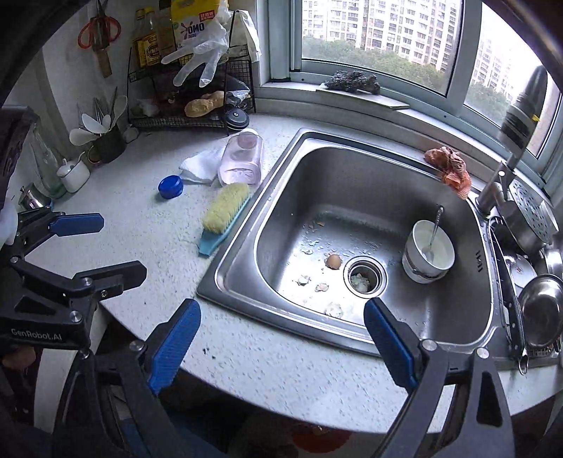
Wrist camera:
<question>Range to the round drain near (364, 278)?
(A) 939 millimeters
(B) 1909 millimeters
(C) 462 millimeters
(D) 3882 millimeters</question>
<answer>(C)</answer>
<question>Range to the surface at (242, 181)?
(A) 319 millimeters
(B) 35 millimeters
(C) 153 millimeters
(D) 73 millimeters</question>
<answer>(A)</answer>
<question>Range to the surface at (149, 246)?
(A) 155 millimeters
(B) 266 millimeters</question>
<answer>(B)</answer>
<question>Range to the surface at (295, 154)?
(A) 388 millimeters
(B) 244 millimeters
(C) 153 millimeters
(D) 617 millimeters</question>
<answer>(A)</answer>
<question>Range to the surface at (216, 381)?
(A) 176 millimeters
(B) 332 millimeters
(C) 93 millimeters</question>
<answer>(A)</answer>
